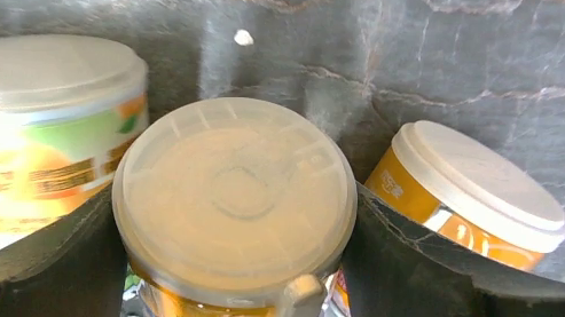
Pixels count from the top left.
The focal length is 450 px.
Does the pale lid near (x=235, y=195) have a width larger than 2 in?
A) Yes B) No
A) Yes
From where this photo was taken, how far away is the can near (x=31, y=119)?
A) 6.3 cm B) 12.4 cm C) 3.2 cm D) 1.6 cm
B) 12.4 cm
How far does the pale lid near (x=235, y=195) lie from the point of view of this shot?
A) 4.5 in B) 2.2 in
A) 4.5 in
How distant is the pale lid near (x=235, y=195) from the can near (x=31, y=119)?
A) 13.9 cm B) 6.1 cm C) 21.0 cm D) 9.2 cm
B) 6.1 cm
